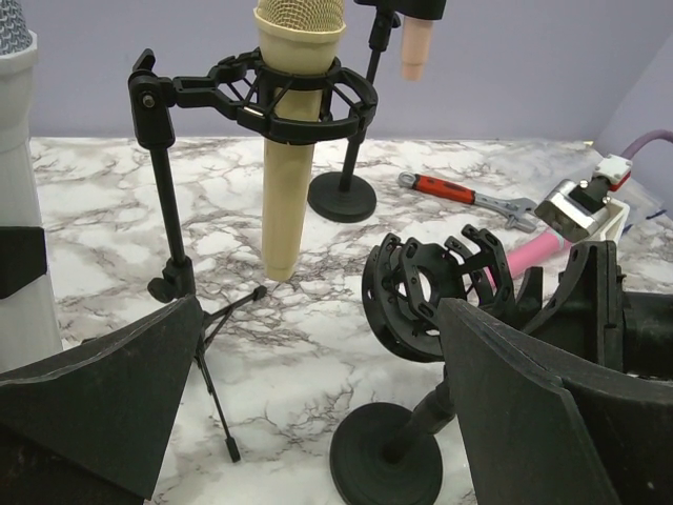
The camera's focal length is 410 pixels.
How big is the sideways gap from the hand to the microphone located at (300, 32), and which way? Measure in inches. Left: 0.5 in
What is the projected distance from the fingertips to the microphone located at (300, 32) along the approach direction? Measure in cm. About 13.8 cm
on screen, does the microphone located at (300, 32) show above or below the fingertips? Above
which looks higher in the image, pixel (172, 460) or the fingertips The fingertips
